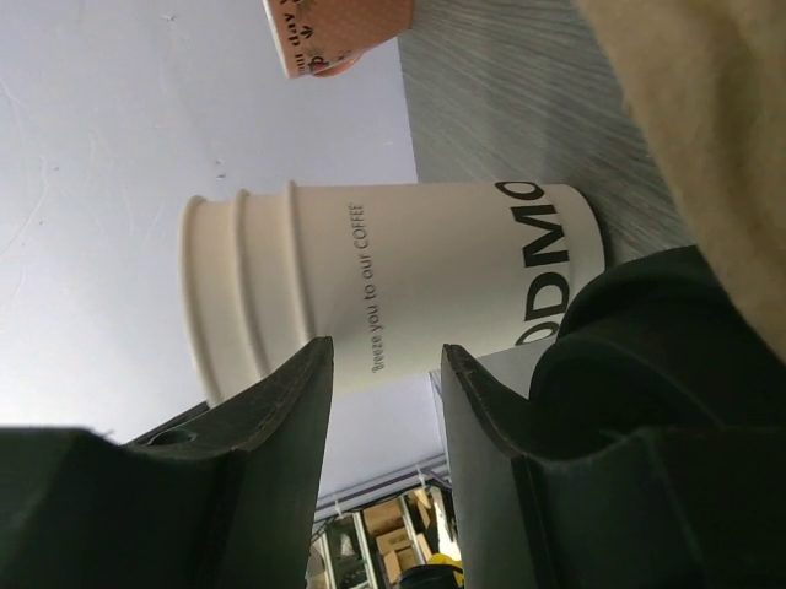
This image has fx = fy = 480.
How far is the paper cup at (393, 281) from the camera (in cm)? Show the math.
True span ≈ 6.9 cm
Endpoints: (386, 185), (400, 377)
Apparent span = √((400 − 386)² + (377 − 185)²) = 193 px
Depth = focal length × true span ÷ apparent span = 480 × 6.9 ÷ 193 = 17.2 cm
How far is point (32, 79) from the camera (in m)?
0.366
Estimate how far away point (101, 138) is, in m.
0.403
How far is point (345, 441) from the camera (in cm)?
74.0
